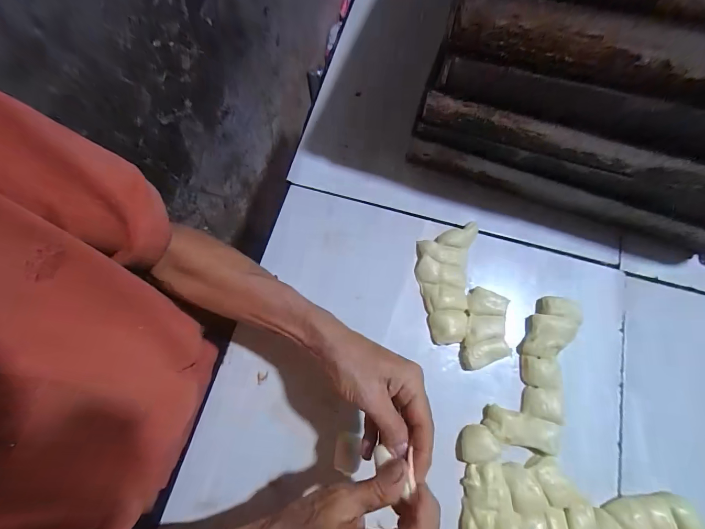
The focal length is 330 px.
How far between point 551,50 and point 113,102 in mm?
681

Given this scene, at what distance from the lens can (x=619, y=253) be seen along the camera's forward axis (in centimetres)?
46.6

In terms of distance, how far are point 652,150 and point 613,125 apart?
5.3 centimetres

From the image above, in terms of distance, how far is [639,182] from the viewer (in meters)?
0.39

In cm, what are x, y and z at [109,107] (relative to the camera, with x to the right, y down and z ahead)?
(-44.0, -28.4, 59.0)

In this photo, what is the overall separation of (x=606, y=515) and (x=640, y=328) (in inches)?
10.09

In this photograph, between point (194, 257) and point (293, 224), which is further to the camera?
point (293, 224)

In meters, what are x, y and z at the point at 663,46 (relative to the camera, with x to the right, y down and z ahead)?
(0.259, -0.181, 0.271)

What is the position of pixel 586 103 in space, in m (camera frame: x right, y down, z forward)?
(0.238, -0.164, 0.332)

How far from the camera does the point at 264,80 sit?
3.440ft

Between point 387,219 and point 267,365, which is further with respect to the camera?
point 387,219

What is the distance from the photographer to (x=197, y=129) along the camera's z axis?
79.6 centimetres

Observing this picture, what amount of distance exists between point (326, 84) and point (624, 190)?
18.08 inches

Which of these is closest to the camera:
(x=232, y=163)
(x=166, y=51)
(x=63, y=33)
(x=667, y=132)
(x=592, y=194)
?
(x=667, y=132)

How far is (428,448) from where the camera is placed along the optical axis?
26.2 cm

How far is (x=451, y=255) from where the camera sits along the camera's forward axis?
1.461 ft

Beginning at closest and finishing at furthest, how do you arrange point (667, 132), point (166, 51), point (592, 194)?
1. point (667, 132)
2. point (592, 194)
3. point (166, 51)

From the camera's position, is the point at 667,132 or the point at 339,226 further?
the point at 339,226

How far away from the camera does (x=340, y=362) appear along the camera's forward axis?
0.28 meters

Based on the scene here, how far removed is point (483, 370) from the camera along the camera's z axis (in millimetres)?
410

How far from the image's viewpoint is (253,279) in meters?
0.33

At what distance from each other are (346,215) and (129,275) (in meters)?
0.29

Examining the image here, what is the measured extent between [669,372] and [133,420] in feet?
2.22
